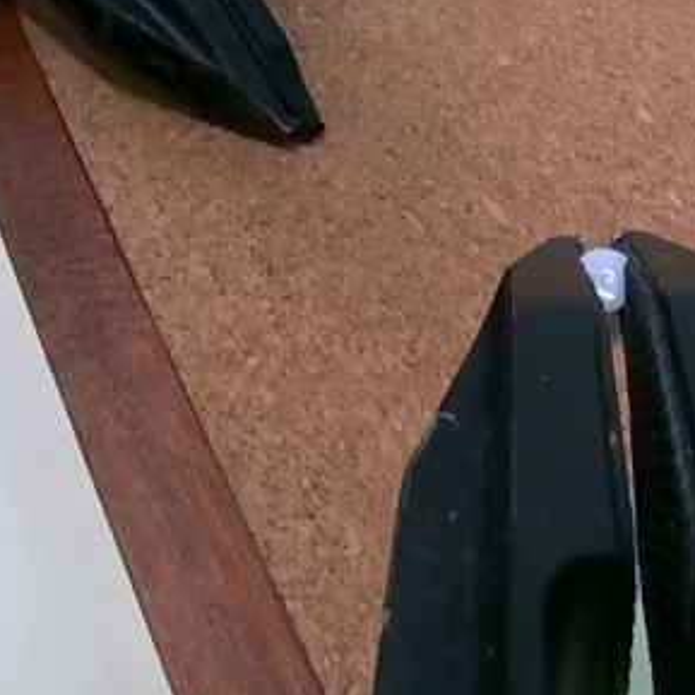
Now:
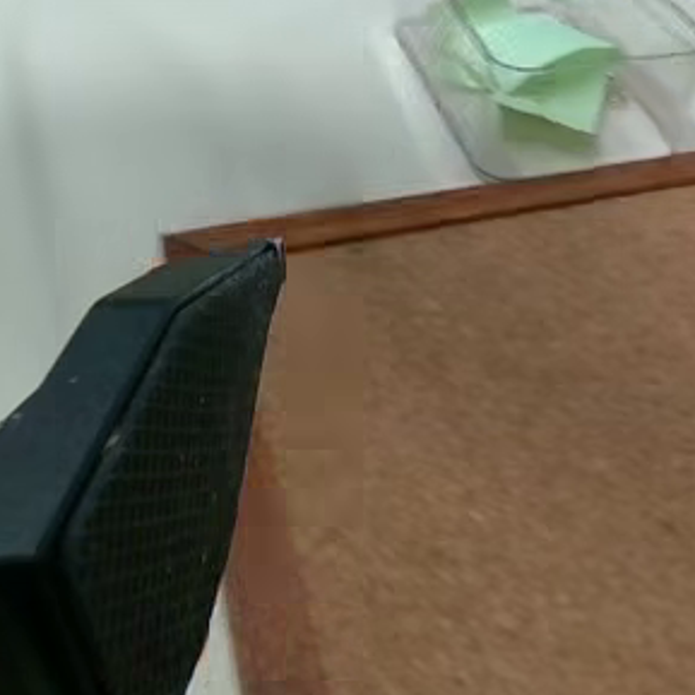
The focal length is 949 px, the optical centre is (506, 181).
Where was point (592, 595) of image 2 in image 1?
[329, 6]
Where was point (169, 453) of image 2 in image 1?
on the gripper
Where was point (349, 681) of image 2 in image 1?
[68, 74]
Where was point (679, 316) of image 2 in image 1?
out of view
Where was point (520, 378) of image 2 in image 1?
out of view
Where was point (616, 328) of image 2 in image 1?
out of view
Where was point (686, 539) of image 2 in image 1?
out of view
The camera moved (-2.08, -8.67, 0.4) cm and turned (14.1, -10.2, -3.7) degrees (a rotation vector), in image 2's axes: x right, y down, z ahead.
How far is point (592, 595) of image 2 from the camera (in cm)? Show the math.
Match in image 1: (329, 6)
Lens distortion: small
Corrected for the turn = (329, 6) rotated by (-14.1, 10.2, 3.7) degrees = (506, 238)
Parallax in y = 238 - 595 = -357 px
Pixels from centre = 238 - 181 = 57 px
Depth = (focal length · move down - pixels from centre · move ahead) / parallax = (949 · (-8.67) - 57 · 0.4) / (-357) = (-8227.83 - 22.8) / (-357) = -8250.63 / (-357) = 23.1 cm
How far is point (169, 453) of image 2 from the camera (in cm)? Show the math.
Match in image 1: it moves with the camera, so can't triangulate
Estimated depth ≈ 7.0 cm
